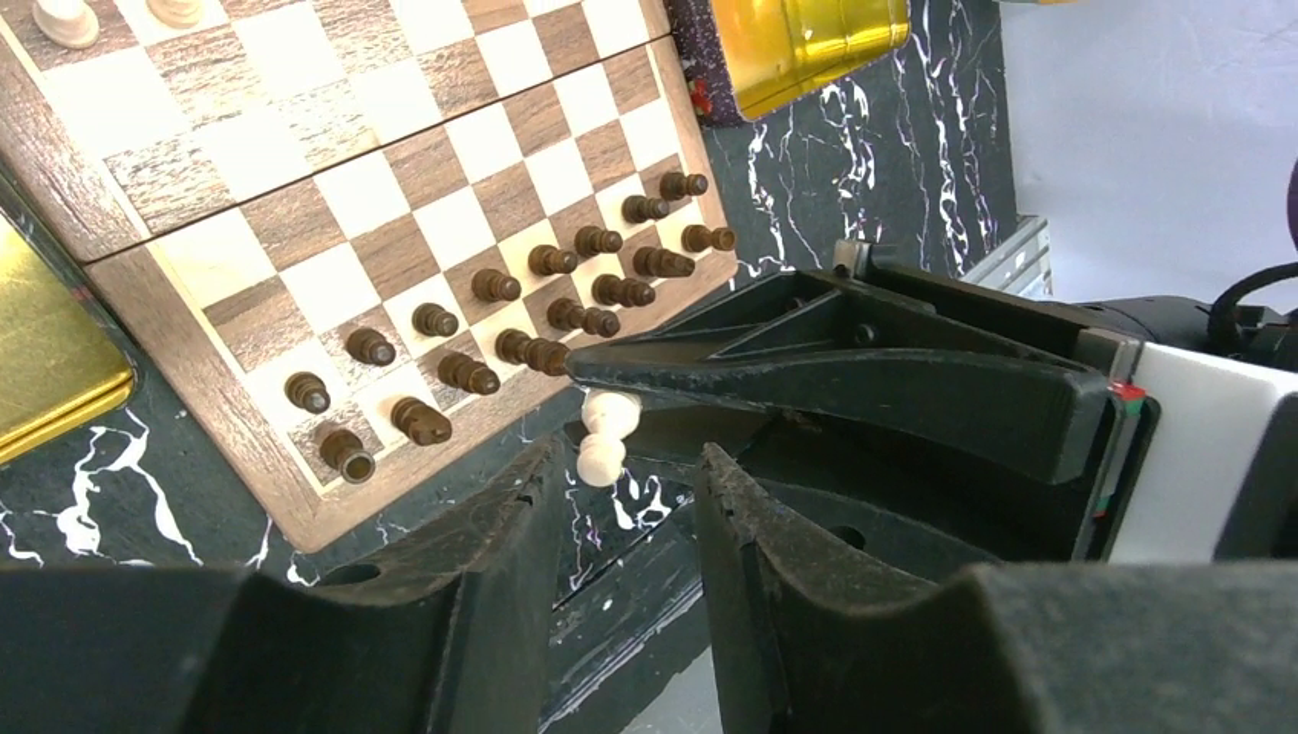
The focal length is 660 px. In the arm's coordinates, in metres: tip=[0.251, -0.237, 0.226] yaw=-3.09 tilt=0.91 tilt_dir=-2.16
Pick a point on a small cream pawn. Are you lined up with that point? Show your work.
Small cream pawn: at (602, 451)
Spot straight below the gripper: (397, 357)
Error right in the image ≈ 0.005 m
Error up in the image ≈ -0.005 m
Image right, in the arm's axes = (cos(yaw), sin(yaw)) = (cos(-3.09), sin(-3.09)) = (-0.999, -0.052)
Image up, in the arm's axes = (-sin(yaw), cos(yaw)) = (0.052, -0.999)
Move = error right · image right + error up · image up = 0.005 · (-0.999, -0.052) + (-0.005) · (0.052, -0.999) = (-0.005, 0.005) m
New position = tip + move = (0.251, -0.237) + (-0.005, 0.005) = (0.246, -0.232) m
Length of the move = √((-0.005)² + 0.005²) = 0.007 m
Lined up (within 0.02 m)? 0.007 < 0.02, so yes
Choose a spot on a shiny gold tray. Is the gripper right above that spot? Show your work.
Shiny gold tray: at (65, 367)
Spot straight below the gripper: (397, 357)
Error right in the image ≈ -0.109 m
Error up in the image ≈ 0.001 m
Image right, in the arm's axes = (cos(yaw), sin(yaw)) = (cos(-3.09), sin(-3.09)) = (-0.999, -0.052)
Image up, in the arm's axes = (-sin(yaw), cos(yaw)) = (0.052, -0.999)
Move = error right · image right + error up · image up = -0.109 · (-0.999, -0.052) + 0.001 · (0.052, -0.999) = (0.109, 0.005) m
New position = tip + move = (0.251, -0.237) + (0.109, 0.005) = (0.360, -0.232) m
Length of the move = √(0.109² + 0.005²) = 0.109 m
Lined up (within 0.02 m)? 0.109 ≥ 0.02, so no
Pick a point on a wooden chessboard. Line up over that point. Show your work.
Wooden chessboard: at (340, 149)
Spot straight below the gripper: (397, 357)
Error right in the image ≈ -0.010 m
Error up in the image ≈ 0.085 m
Image right, in the arm's axes = (cos(yaw), sin(yaw)) = (cos(-3.09), sin(-3.09)) = (-0.999, -0.052)
Image up, in the arm's axes = (-sin(yaw), cos(yaw)) = (0.052, -0.999)
Move = error right · image right + error up · image up = -0.010 · (-0.999, -0.052) + 0.085 · (0.052, -0.999) = (0.014, -0.084) m
New position = tip + move = (0.251, -0.237) + (0.014, -0.084) = (0.265, -0.321) m
Length of the move = √(0.014² + (-0.084)²) = 0.085 m
Already lined up (within 0.02 m)? 0.085 ≥ 0.02, so no
